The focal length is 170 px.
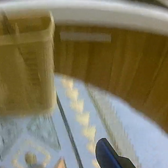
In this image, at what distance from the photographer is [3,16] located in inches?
8.23

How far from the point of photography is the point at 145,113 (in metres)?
0.770

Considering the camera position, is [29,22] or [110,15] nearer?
[29,22]

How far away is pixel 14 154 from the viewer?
21.1cm

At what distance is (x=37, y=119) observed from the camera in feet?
0.851

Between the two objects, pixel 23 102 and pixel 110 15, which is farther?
pixel 110 15

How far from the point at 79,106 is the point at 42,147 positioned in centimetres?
9.9

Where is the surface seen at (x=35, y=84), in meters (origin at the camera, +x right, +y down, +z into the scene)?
(-0.066, 0.000, 0.217)

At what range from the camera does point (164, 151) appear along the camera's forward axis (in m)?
0.249

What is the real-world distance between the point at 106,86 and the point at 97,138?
1.233 feet

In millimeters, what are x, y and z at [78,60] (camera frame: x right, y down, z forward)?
(-15, -73, 515)

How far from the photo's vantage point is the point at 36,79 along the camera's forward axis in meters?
0.212

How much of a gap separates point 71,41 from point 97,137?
0.983 feet

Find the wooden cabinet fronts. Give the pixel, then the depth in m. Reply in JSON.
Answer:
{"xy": [144, 73], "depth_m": 0.594}

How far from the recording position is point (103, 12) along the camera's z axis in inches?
15.72

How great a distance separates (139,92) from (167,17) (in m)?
0.326

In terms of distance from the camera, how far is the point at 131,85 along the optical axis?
2.060 feet

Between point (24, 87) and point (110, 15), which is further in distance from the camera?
point (110, 15)
